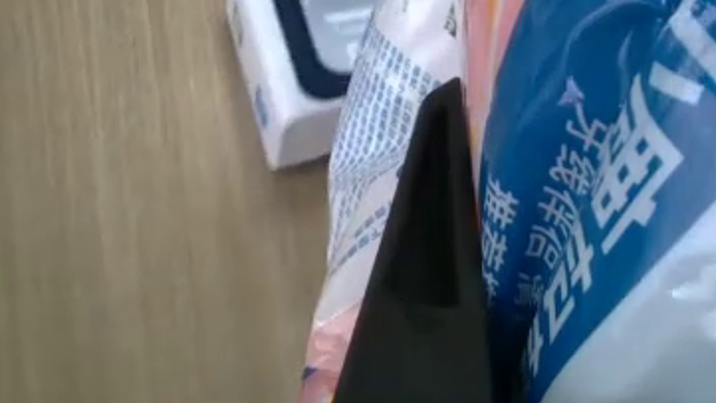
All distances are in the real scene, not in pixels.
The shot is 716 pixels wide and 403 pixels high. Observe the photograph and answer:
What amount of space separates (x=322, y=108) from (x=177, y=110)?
3.30 inches

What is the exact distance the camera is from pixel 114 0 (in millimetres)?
331

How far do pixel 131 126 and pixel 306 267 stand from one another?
105mm

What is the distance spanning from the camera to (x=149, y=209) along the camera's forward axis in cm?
30.3

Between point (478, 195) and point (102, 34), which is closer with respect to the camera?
point (478, 195)

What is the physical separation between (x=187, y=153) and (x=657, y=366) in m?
0.276

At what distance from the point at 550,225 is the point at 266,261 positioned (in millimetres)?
240

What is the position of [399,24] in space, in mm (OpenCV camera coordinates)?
(8, -34, 124)

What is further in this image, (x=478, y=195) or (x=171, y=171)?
(x=171, y=171)

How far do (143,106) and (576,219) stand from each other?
0.927 feet

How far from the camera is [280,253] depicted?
30.4cm

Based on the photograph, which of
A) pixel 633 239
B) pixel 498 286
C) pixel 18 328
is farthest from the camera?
pixel 18 328

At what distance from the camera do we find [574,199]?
6.7cm

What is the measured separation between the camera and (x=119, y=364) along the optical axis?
0.931ft

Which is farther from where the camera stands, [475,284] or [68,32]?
[68,32]

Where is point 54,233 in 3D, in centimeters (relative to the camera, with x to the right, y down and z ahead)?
(-12.9, 1.3, 29.6)

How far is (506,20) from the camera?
0.237 feet

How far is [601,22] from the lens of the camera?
59 mm

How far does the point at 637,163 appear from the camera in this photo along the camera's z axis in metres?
0.058

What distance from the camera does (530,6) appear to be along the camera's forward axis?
0.225ft

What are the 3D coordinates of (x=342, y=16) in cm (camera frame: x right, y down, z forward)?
(-0.6, -7.9, 27.4)

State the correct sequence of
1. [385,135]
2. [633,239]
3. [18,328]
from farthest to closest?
1. [18,328]
2. [385,135]
3. [633,239]

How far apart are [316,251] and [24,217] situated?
0.125 meters
